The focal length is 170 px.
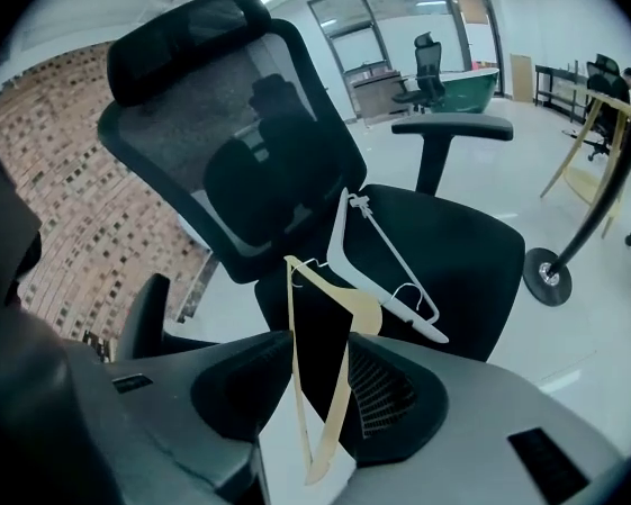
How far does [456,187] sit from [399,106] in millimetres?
3079

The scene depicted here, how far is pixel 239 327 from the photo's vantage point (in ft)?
4.30

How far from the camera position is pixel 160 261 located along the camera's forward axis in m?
1.35

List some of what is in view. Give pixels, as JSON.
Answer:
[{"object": "wooden hanger", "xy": [345, 298]}]

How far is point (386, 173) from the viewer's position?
6.596ft

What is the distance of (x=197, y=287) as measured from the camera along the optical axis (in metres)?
1.70

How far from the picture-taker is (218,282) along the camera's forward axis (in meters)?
1.78

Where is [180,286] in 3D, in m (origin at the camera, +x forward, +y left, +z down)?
(1.527, 1.422, 0.373)

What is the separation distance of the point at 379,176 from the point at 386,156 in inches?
21.74

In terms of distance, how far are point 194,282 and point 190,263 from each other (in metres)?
0.22

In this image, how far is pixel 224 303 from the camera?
5.076 ft

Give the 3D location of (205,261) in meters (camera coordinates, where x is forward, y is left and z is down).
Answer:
(1.846, 1.314, 0.119)

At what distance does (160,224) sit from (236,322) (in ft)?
4.13

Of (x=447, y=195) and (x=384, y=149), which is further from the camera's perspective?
(x=384, y=149)

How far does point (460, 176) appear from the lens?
1596mm

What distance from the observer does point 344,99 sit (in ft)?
12.78
